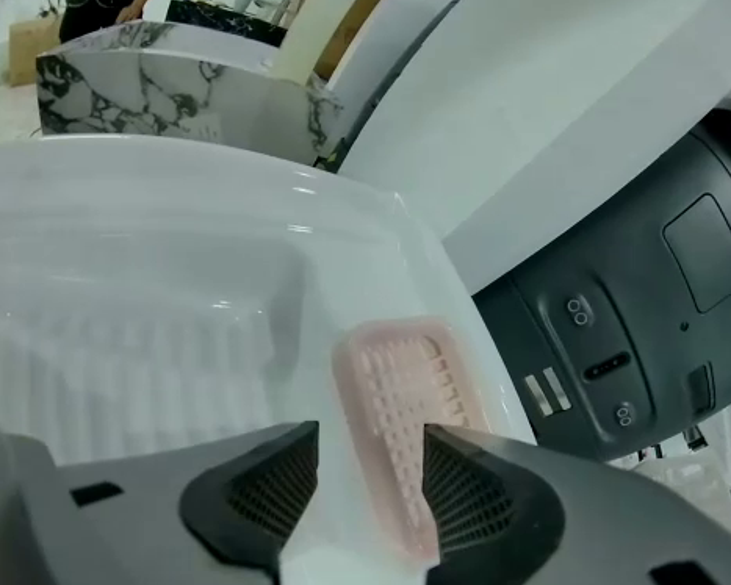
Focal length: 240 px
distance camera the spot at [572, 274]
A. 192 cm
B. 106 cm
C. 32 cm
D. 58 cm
C.
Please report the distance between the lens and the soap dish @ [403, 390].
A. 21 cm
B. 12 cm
B.
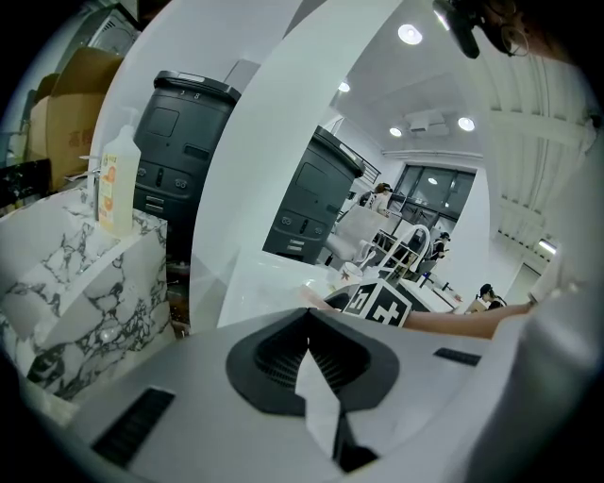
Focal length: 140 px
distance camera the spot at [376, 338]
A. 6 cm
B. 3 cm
A.
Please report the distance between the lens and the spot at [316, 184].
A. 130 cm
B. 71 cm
B.
